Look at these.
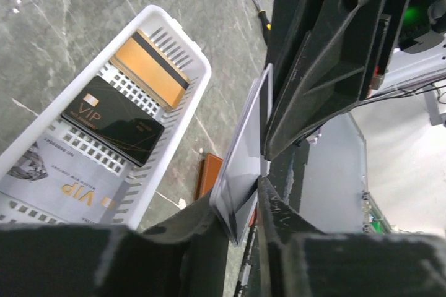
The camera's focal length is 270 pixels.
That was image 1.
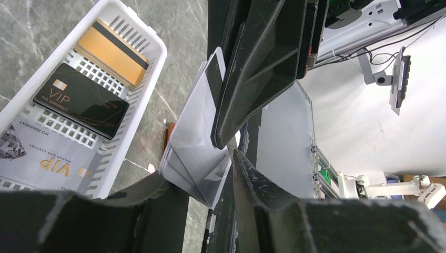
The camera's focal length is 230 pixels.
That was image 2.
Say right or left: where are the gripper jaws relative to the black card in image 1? right
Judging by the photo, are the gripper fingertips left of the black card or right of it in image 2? right
